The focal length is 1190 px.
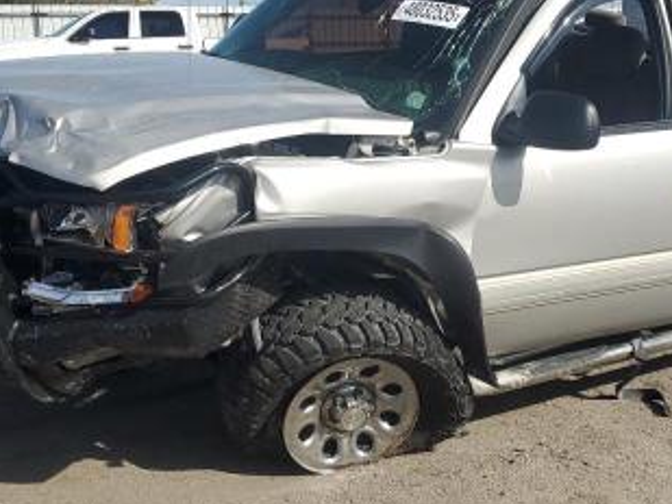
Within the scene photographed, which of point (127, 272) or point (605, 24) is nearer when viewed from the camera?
point (127, 272)

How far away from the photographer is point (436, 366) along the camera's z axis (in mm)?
4104

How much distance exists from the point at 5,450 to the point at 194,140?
5.19ft

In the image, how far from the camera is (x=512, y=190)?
4196mm

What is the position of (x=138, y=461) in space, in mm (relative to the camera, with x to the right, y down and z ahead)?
(-715, 761, 4373)

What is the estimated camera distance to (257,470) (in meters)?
4.24

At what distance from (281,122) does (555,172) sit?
43.3 inches

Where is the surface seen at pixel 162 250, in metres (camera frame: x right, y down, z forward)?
(-0.52, 0.00, 3.58)

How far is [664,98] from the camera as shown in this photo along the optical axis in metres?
4.74

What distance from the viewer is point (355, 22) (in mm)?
4870

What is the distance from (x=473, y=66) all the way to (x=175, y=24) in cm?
1896

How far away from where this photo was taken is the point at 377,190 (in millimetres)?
3908

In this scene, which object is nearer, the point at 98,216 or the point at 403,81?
the point at 98,216

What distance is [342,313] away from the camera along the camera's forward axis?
3.94m

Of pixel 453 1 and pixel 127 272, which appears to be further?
pixel 453 1

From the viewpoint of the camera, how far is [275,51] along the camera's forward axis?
5.08 meters

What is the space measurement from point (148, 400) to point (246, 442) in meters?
1.03

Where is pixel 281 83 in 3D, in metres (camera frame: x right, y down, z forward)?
(-0.20, -0.63, 4.46)

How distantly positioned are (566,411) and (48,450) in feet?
6.75

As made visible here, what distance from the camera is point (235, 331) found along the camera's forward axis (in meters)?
3.74

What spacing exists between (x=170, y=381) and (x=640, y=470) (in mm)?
2024
